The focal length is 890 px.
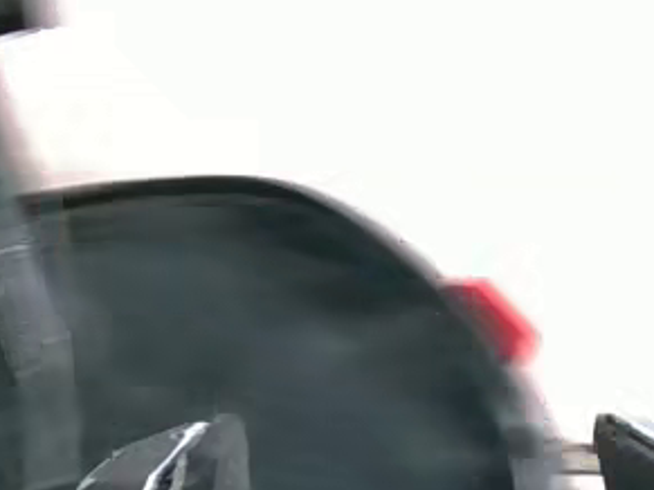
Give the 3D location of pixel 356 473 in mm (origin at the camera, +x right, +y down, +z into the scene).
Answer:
(6, 44, 169)

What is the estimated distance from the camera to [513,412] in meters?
0.18

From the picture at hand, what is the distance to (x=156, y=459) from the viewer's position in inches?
2.98

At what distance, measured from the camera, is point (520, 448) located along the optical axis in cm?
17.1

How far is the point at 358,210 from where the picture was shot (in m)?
0.21

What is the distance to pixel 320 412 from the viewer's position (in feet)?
0.58

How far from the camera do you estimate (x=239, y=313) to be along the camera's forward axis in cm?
19.2

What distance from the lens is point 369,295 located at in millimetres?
193

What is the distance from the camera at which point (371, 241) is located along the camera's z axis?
0.20 metres

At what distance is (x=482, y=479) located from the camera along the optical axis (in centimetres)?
16.7
